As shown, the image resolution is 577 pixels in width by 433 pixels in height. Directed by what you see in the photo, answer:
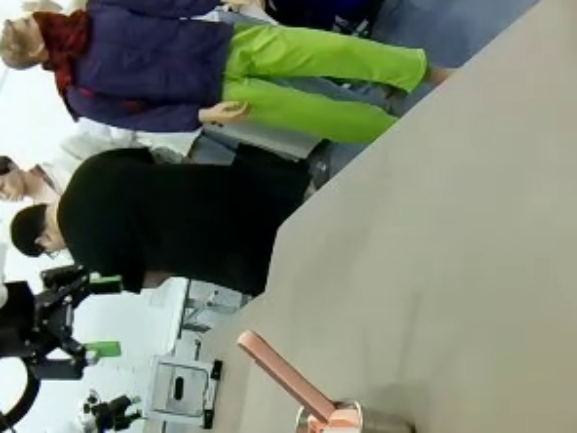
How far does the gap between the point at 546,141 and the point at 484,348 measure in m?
0.167

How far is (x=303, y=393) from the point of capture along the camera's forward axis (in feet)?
2.053

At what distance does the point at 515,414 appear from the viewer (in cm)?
45.4

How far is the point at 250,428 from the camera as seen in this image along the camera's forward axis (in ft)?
3.696

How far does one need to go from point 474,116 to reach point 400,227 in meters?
0.158

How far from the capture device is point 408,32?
3524mm

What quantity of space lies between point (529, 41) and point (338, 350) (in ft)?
1.378

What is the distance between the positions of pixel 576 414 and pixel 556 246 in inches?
4.90

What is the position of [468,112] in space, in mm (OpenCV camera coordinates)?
(170, -102, 662)

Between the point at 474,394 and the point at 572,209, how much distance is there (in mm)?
161

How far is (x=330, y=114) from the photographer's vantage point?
2.508 m

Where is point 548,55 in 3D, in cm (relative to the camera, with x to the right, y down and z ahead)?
(21.0, -13.7, 54.9)

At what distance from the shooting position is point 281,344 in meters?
1.063

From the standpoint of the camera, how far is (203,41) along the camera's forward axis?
95.36 inches

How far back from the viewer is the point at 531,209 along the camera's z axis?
0.512m

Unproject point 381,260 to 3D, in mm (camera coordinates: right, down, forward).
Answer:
(101, 48, 773)

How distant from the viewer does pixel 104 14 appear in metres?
2.355
